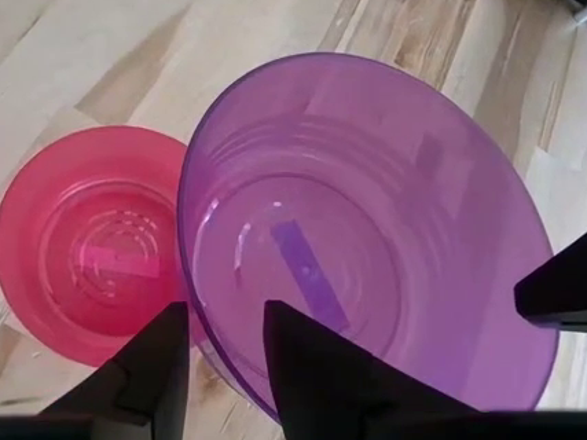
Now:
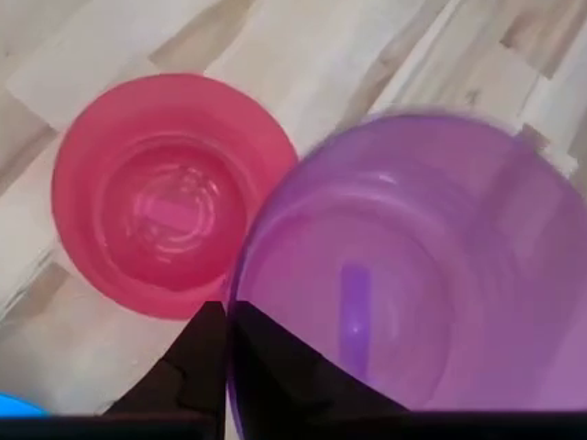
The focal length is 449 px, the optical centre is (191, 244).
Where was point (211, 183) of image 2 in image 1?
[148, 221]
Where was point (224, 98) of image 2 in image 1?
[154, 144]
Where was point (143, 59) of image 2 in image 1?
[70, 109]
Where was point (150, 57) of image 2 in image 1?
[77, 105]
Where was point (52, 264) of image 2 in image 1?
[3, 327]
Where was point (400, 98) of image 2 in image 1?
hidden
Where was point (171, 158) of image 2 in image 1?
[109, 205]
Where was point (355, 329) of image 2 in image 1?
hidden
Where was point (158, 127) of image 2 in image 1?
[93, 176]
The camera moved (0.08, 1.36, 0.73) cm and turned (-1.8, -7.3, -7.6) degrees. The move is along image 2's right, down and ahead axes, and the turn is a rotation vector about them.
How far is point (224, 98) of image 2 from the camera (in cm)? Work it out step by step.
Match in image 1: (154, 144)
Lens distortion: small
With the camera's turn undone = (154, 144) rotated by (1.8, 7.3, 7.6) degrees = (226, 129)
Disparity in y = 129 - 98 = 31 px
Pixels from centre = 129 - 244 = -115 px
Depth = (focal length × move down - pixels from centre × move ahead) / disparity = (449 × 1.36 - (-115) × 0.73) / 31 = (610.64 - (-83.95)) / 31 = 694.59 / 31 = 22.4 cm
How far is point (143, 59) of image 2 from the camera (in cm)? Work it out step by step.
Match in image 1: (70, 109)
Lens distortion: small
With the camera's turn undone = (70, 109) rotated by (1.8, 7.3, 7.6) degrees = (148, 86)
Disparity in y = 86 - 59 = 27 px
Pixels from centre = 86 - 244 = -158 px
Depth = (focal length × move down - pixels from centre × move ahead) / disparity = (449 × 1.36 - (-158) × 0.73) / 27 = (610.64 - (-115.34)) / 27 = 725.98 / 27 = 26.9 cm
